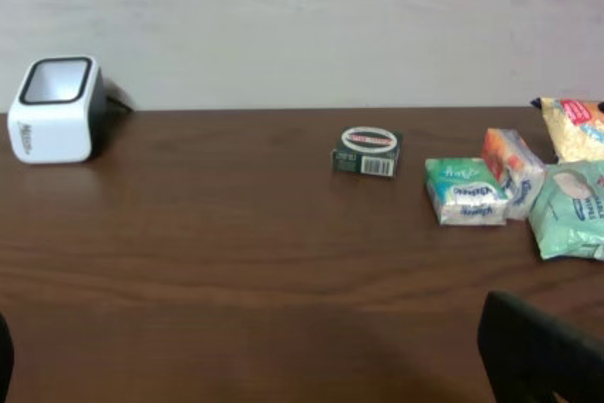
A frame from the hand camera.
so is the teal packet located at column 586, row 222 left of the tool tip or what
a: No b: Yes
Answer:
a: No
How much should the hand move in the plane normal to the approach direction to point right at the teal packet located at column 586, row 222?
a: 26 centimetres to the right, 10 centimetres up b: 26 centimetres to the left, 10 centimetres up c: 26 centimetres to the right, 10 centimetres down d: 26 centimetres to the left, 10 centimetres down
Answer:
c: 26 centimetres to the right, 10 centimetres down
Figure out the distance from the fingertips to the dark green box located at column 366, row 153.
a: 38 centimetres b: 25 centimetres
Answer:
a: 38 centimetres
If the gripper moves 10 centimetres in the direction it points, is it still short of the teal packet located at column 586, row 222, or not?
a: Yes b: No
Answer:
a: Yes
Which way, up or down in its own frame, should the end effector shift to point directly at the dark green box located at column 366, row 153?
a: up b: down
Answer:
b: down
